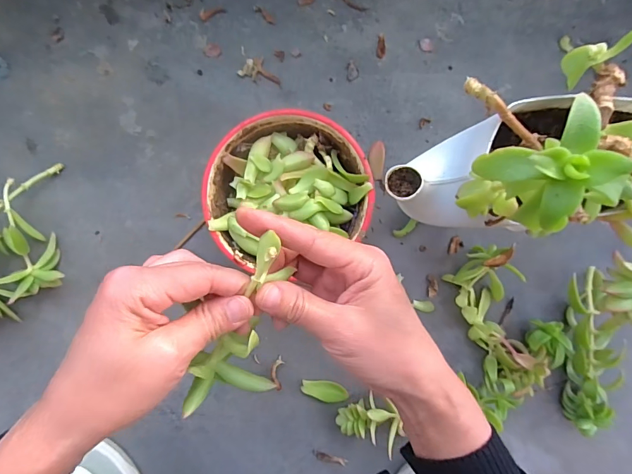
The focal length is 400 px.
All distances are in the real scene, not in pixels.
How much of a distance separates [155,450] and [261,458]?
0.362ft

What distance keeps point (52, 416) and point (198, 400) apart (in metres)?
0.082

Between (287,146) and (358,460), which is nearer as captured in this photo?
(287,146)

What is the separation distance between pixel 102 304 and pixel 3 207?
0.851 ft

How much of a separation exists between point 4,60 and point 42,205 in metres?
0.149

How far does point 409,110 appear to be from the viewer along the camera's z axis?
1.339 ft

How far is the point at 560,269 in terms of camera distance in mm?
411

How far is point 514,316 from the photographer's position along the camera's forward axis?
0.422 m

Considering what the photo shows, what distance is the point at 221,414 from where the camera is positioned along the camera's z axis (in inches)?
15.91

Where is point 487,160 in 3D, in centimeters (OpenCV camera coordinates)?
(7.0, -3.2, 16.6)

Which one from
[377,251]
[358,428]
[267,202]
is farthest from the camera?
[358,428]

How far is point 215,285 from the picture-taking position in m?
0.211

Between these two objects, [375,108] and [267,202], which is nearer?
[267,202]

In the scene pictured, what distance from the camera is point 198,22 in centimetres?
39.4

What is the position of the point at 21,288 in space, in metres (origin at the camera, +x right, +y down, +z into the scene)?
(-0.277, 0.048, 0.359)

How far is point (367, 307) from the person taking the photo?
22.3cm

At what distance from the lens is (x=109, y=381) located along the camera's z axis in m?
0.178

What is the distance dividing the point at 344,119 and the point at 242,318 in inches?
10.16

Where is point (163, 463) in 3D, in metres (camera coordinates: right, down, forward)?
(-0.158, 0.234, 0.401)

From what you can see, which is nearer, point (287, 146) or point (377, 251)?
point (377, 251)

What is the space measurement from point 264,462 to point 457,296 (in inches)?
10.33

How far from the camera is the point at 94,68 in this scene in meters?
0.388

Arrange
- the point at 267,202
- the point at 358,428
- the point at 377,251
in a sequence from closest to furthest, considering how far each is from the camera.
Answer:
the point at 377,251 → the point at 267,202 → the point at 358,428
